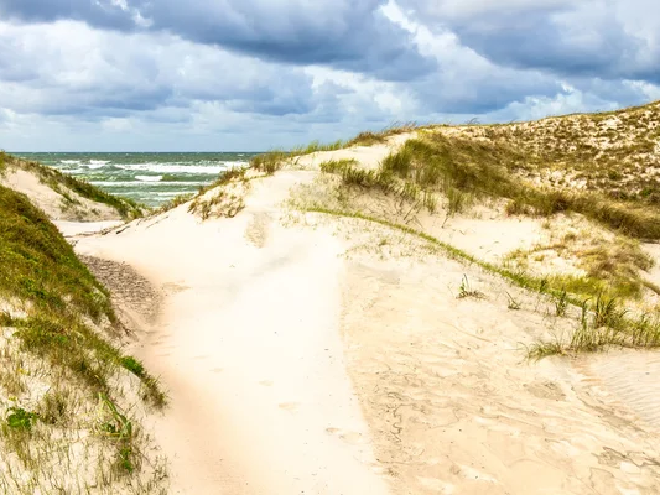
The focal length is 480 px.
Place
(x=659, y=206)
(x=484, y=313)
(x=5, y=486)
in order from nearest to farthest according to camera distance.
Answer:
(x=5, y=486) < (x=484, y=313) < (x=659, y=206)

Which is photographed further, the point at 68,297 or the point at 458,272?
the point at 458,272

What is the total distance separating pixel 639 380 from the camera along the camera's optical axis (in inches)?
260

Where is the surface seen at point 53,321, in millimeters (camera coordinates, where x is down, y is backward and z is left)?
(853, -5532, 3198)

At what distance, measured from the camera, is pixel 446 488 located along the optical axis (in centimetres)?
458

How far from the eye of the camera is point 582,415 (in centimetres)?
581

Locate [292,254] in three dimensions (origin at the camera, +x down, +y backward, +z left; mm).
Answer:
(162, -11521, 889)

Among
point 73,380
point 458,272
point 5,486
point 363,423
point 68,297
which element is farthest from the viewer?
point 458,272

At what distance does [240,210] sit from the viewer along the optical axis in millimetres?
13979

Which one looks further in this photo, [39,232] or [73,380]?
[39,232]

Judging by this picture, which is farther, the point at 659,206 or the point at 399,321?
the point at 659,206

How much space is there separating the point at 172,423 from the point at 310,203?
10621 millimetres

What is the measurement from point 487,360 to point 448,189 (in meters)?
13.3

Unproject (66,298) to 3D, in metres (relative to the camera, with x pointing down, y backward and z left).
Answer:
(0.76, -7.05, 3.89)

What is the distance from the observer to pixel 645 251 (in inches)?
658

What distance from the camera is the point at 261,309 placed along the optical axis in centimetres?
921

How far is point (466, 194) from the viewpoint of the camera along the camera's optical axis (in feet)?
64.3

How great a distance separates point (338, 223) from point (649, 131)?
2450 cm

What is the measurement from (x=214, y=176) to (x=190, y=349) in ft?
178

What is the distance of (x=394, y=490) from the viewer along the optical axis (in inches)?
180

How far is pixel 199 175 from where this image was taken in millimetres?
62756

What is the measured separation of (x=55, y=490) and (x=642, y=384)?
22.5 ft

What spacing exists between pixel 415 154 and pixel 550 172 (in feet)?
29.0
